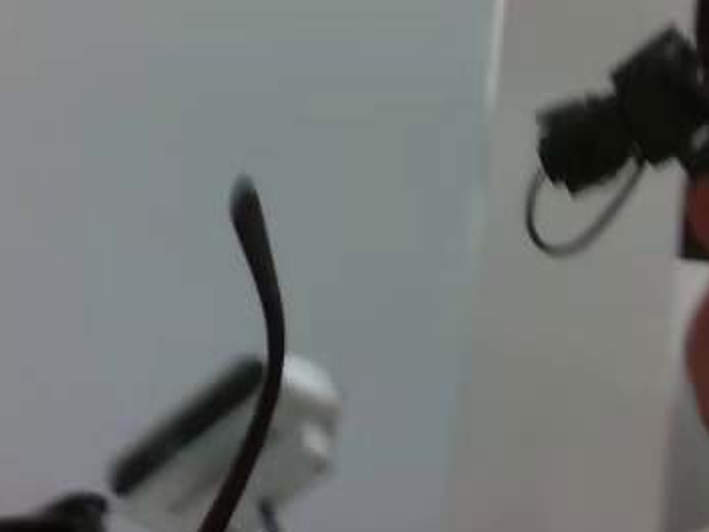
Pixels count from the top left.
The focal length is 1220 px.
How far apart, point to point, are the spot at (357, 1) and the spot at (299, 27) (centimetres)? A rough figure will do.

5 centimetres

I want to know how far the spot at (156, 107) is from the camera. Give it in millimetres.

823 millimetres

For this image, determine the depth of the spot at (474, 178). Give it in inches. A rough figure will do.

33 inches

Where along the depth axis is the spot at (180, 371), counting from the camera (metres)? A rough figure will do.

0.78 metres

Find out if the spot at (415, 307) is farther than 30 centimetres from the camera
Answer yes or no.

Yes

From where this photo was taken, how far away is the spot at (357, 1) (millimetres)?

851 millimetres

